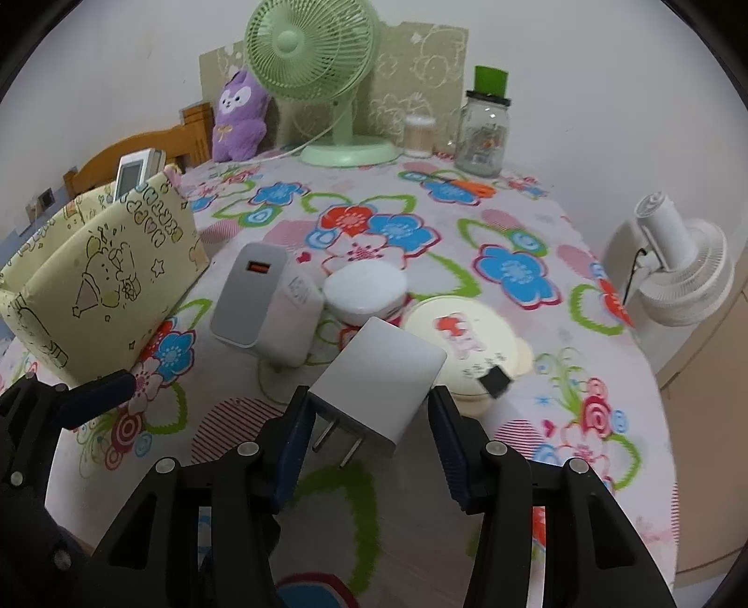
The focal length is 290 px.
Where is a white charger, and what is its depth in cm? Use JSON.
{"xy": [384, 370], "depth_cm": 11.0}
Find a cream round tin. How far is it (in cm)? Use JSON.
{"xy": [458, 337], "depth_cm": 16.0}
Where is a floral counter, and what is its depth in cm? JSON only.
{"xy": [538, 421], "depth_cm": 13.1}
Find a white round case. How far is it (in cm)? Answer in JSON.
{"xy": [365, 290], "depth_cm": 17.3}
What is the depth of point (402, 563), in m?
0.087
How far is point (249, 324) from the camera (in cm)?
10.8
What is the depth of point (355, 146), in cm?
41.9
